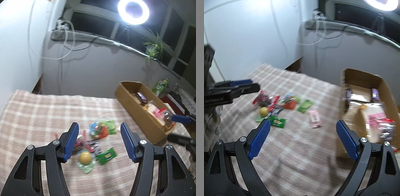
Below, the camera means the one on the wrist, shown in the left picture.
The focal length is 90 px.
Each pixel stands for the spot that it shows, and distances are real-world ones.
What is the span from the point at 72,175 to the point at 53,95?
8.96 inches

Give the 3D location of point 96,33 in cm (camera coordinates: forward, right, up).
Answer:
(102.2, -2.1, 85.1)

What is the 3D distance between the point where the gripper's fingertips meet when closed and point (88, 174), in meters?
0.112

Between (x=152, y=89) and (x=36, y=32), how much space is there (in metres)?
1.118

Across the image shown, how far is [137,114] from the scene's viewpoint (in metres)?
0.267

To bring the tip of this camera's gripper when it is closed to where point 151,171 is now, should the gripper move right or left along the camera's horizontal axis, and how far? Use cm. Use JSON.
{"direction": "right", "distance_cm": 3.5}

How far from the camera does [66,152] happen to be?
0.230 ft

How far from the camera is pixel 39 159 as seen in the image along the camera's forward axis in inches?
2.40

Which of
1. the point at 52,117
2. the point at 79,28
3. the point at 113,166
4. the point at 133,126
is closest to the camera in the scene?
the point at 113,166

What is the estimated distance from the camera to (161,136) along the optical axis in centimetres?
19.4

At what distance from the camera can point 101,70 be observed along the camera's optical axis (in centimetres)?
66.5

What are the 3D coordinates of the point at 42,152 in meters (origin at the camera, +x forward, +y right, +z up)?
(0.064, -0.052, -0.051)

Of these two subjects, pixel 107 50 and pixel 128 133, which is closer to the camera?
pixel 128 133

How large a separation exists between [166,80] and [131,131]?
1.005 metres

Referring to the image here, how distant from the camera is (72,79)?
0.670 meters

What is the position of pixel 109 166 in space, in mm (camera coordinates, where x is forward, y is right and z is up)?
(156, 25, -146)

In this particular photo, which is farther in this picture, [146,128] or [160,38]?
[160,38]

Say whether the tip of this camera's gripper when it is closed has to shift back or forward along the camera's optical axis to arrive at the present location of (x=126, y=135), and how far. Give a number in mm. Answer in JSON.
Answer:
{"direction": "back", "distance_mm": 38}

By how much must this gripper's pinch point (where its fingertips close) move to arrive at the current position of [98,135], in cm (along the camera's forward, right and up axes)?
(7.1, -0.1, -4.7)

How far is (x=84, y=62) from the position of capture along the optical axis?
1.983ft

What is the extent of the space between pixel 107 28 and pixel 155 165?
52.88 inches

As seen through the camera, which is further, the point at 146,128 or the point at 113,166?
the point at 146,128

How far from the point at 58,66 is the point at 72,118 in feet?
1.612

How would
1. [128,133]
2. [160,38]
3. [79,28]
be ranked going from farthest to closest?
1. [160,38]
2. [79,28]
3. [128,133]

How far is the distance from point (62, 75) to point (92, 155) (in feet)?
1.955

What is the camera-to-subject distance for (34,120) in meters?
0.186

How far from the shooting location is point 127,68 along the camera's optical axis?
2.269 ft
